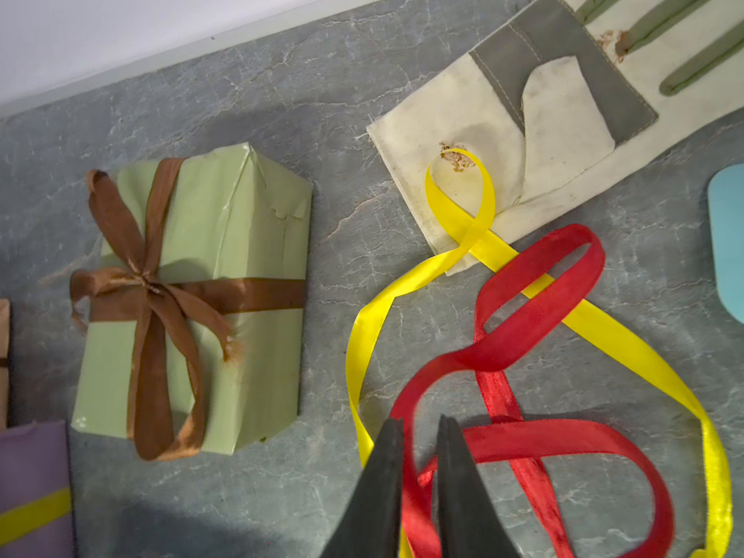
(1) To bring the work glove and the gripper together by moving only the gripper, which way should it go in the camera view: right or left?
Solution: Right
(2) From the camera's view, if the gripper moved a little rightward, would the space between it and the work glove get larger or smaller?
Solution: Smaller
